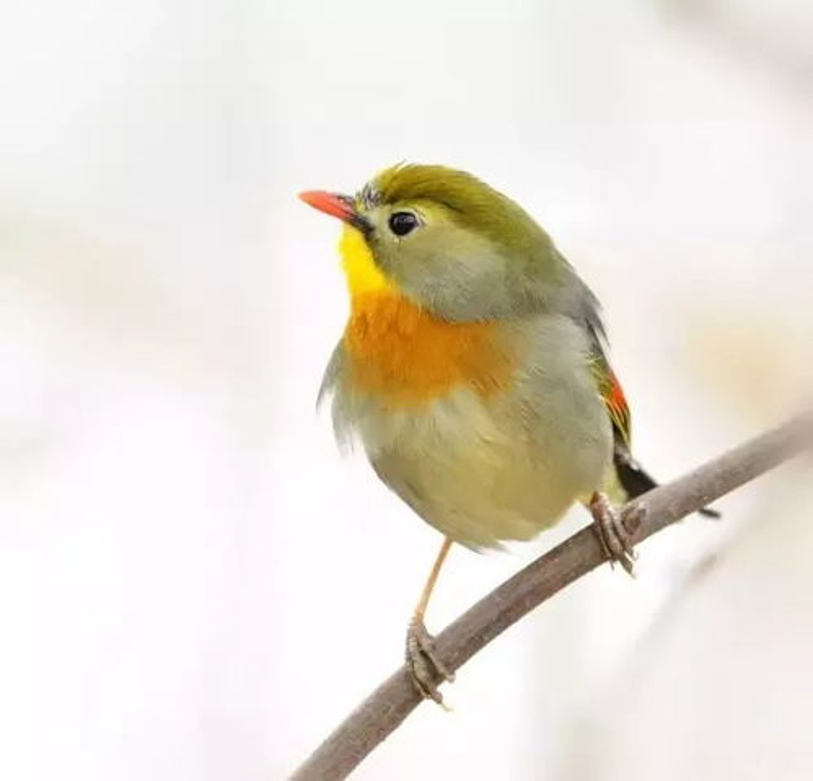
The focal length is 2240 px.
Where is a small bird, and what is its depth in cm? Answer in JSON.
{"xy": [471, 370], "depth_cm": 39.3}
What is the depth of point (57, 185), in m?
0.559
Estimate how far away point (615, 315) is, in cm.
55.1
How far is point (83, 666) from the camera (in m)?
0.557
